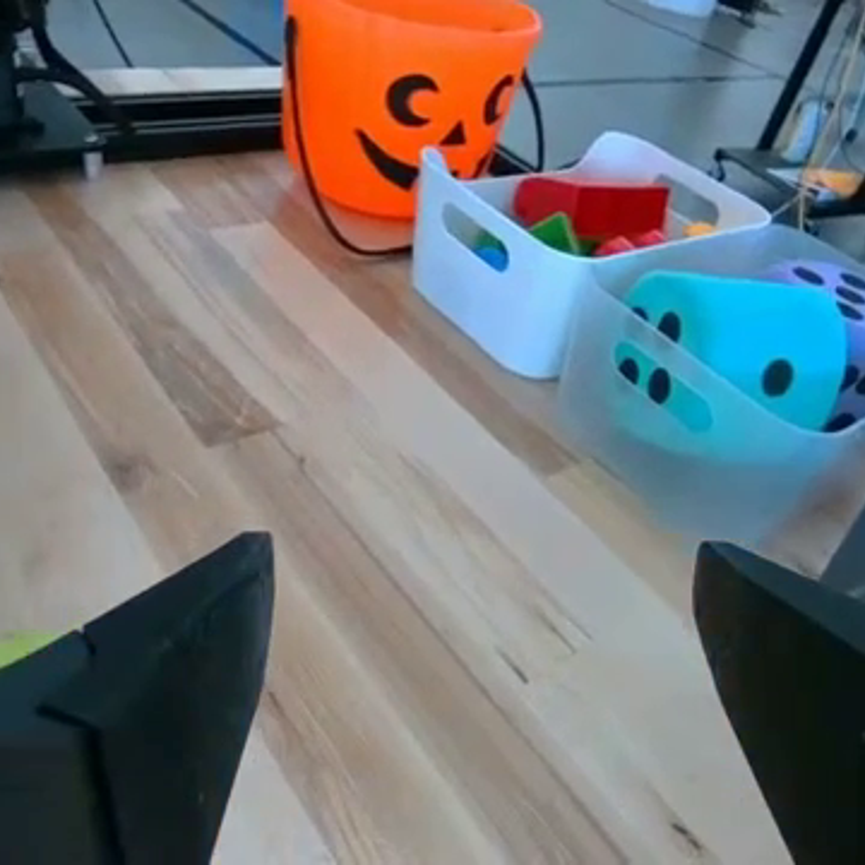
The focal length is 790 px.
Where should a highlight box go to cover the teal die at (762, 327), left or right?
right
From the camera's view, which side of the gripper, right or left, is opposite the side the teal die at (762, 327) is on?
left
